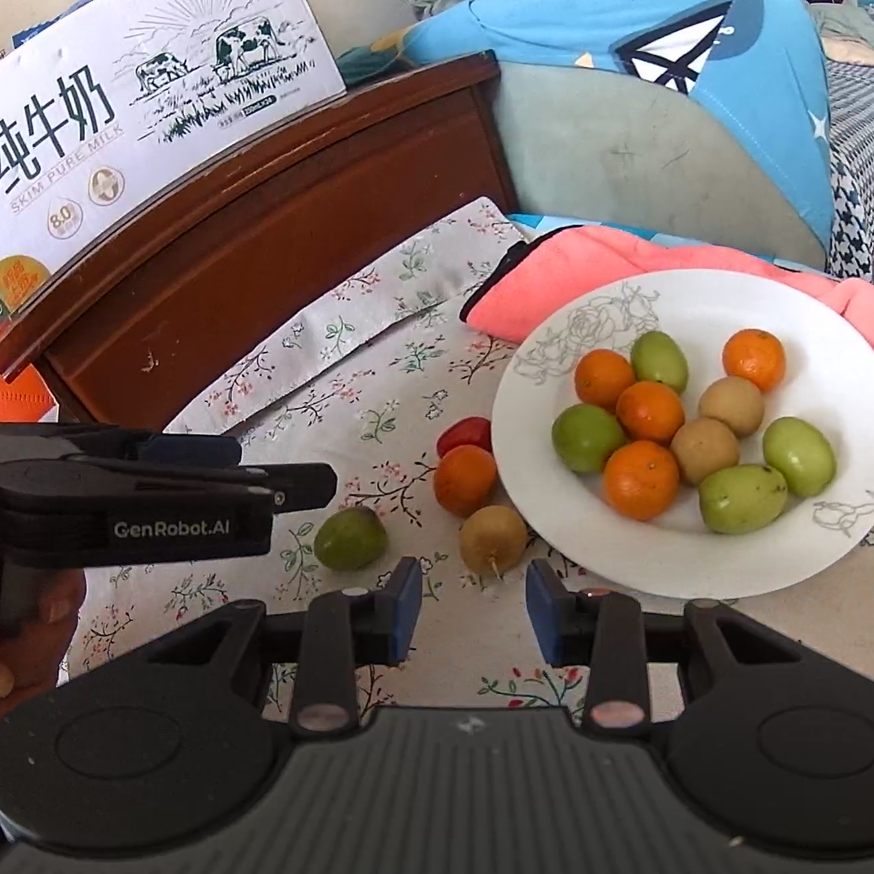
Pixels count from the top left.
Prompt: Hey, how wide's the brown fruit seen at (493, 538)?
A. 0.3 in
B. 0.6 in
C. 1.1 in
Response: C

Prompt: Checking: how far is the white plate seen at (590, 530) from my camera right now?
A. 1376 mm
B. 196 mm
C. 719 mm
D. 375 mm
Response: B

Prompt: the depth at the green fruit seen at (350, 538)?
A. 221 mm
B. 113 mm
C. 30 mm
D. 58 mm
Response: A

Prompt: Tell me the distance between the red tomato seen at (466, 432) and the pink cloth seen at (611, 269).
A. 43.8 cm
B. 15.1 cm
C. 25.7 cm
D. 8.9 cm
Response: B

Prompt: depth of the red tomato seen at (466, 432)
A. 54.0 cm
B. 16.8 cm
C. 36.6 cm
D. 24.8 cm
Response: D

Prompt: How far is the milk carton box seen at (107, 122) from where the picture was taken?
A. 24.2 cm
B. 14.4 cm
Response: A

